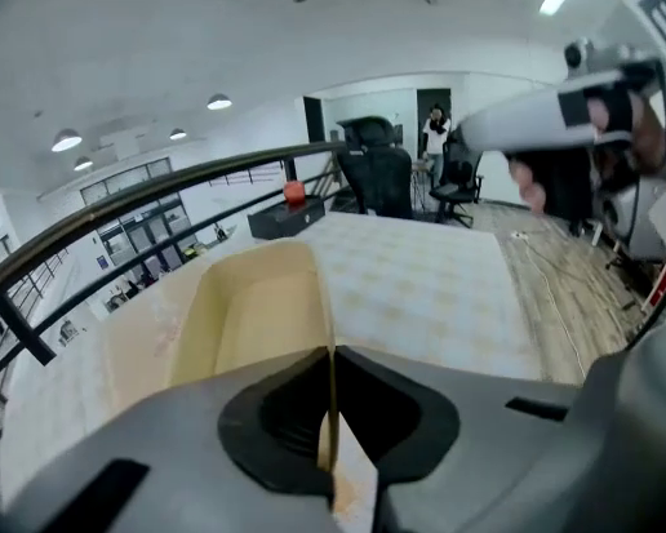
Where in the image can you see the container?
(240, 310)

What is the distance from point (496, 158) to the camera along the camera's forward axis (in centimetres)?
242.2

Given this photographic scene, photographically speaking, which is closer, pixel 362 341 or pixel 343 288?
pixel 362 341

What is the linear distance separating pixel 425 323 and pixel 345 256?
24.8cm

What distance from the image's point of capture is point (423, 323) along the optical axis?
0.966ft

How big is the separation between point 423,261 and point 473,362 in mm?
250

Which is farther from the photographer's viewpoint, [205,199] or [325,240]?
[205,199]

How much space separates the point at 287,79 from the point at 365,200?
426.4cm

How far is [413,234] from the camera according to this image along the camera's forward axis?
1.774 feet

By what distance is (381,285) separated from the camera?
0.378 meters

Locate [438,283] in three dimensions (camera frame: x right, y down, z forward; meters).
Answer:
(0.208, 0.035, 0.364)

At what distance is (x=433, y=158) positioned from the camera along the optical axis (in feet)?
8.295

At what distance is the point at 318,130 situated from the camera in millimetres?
4644

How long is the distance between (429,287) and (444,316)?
0.076 metres

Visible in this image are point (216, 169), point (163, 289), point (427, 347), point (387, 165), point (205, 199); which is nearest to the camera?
point (427, 347)

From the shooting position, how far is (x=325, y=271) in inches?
17.02

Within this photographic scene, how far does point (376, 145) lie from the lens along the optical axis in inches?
32.60

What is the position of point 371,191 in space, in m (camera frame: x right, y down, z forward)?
(0.228, -0.443, 1.098)
